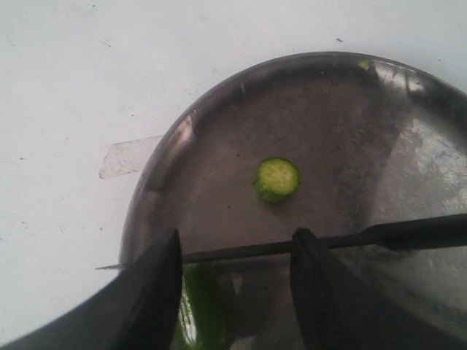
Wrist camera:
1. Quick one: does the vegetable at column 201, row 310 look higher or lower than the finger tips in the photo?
In the photo, the vegetable at column 201, row 310 appears lower than the finger tips.
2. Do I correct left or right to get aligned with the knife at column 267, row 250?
I'm going with right.
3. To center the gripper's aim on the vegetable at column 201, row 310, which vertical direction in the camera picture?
The gripper should go down.
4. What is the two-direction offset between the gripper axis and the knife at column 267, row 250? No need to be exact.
It's 2 centimetres right and 4 centimetres down in the gripper's frame.
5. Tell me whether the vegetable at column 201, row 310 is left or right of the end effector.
Left, that's it.
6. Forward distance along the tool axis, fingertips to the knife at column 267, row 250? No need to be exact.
7 centimetres along the approach axis.
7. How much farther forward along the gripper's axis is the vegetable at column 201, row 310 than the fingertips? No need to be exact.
Close to 3 centimetres.
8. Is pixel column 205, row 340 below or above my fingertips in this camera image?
In the camera image, pixel column 205, row 340 is below the fingertips.
